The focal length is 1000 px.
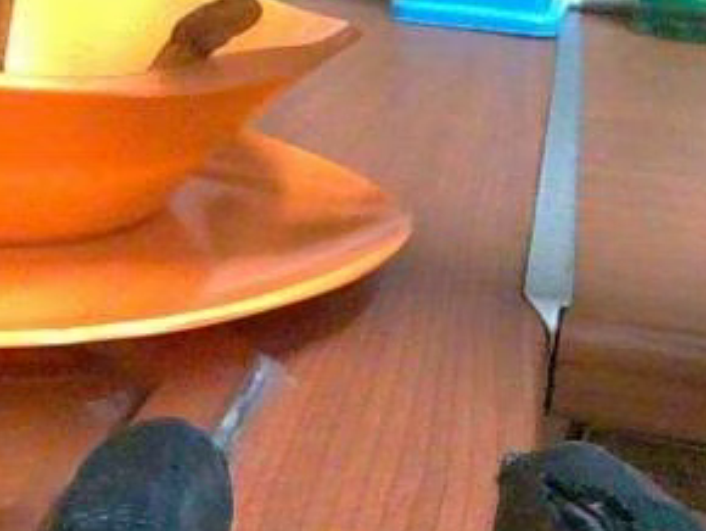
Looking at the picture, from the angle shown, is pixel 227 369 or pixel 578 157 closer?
pixel 227 369

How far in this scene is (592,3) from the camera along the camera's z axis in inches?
29.32

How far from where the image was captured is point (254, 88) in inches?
9.18

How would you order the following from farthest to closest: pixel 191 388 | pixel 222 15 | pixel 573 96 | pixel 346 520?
pixel 573 96
pixel 222 15
pixel 191 388
pixel 346 520

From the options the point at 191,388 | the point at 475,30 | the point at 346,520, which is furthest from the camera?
the point at 475,30

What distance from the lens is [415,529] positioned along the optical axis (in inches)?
7.52

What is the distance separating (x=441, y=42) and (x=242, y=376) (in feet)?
1.462

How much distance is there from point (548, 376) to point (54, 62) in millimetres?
201

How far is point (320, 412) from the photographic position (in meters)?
0.225

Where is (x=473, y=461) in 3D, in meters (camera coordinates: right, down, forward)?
(0.026, 0.043, 0.215)

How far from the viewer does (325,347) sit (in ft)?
0.827

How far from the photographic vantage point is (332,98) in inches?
18.98

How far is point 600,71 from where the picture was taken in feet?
1.902

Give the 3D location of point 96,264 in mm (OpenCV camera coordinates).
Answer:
(-69, 0, 262)

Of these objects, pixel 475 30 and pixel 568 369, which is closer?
pixel 568 369

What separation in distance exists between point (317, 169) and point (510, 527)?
0.812 feet

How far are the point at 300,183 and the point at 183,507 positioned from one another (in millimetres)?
252

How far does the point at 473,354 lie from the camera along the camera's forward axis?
26.1 cm

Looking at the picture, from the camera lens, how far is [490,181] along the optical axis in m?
0.388

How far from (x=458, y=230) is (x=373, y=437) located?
0.132 meters

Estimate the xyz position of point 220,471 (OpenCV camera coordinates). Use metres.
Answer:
(-0.013, 0.020, 0.095)

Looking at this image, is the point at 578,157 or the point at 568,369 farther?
the point at 578,157

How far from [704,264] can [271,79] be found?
174mm
